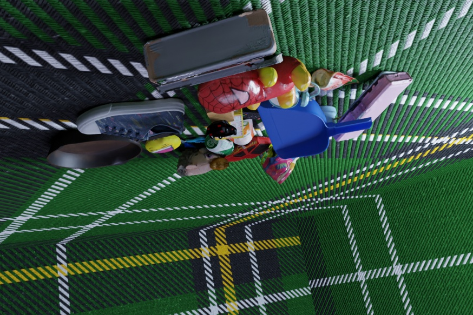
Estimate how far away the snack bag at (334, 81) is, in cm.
112.0
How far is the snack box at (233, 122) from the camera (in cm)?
122.2
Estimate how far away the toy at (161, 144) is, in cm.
130.0
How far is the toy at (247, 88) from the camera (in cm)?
95.1
